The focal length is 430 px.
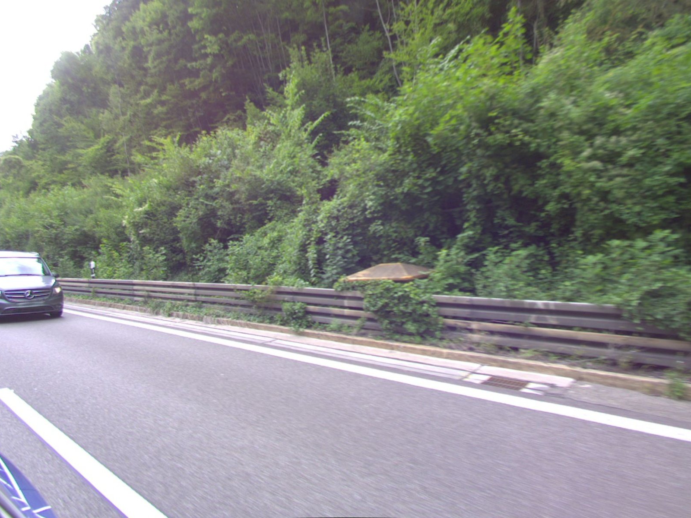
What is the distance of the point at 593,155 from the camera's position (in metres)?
6.27

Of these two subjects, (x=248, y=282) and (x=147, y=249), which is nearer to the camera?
(x=248, y=282)

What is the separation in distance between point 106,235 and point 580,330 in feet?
67.6

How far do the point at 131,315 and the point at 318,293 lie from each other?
7.55 metres

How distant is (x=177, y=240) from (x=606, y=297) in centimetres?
1377

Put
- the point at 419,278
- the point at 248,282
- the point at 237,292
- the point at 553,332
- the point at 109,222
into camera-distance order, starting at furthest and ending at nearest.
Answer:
the point at 109,222 → the point at 248,282 → the point at 237,292 → the point at 419,278 → the point at 553,332

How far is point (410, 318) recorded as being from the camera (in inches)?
277

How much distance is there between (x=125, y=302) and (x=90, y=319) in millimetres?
2034

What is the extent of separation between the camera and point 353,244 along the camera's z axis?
395 inches

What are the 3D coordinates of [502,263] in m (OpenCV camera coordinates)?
(2.54, 0.08, 6.96)

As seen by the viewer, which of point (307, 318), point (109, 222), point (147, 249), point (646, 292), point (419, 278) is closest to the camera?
point (646, 292)

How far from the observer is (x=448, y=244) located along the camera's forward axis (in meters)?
8.62

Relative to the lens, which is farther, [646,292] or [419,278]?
[419,278]

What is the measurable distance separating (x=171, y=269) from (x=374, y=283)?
11.5 m

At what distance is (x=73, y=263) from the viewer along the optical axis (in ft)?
73.7

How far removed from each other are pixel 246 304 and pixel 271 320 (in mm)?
1036

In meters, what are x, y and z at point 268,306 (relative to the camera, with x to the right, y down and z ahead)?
(-1.69, 1.01, 9.54)

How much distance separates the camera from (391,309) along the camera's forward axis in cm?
728

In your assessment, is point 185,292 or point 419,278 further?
point 185,292

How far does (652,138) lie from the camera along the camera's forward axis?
610 centimetres

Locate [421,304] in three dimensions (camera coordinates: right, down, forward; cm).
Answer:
(120, 71, 685)

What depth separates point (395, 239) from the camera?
9.54m

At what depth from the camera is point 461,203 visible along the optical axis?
381 inches
